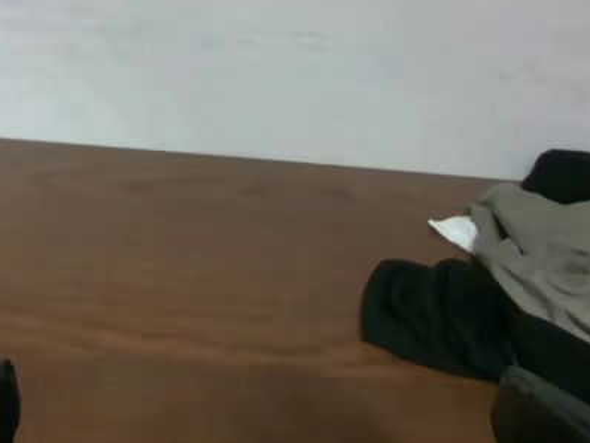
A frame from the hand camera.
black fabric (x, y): (449, 318)
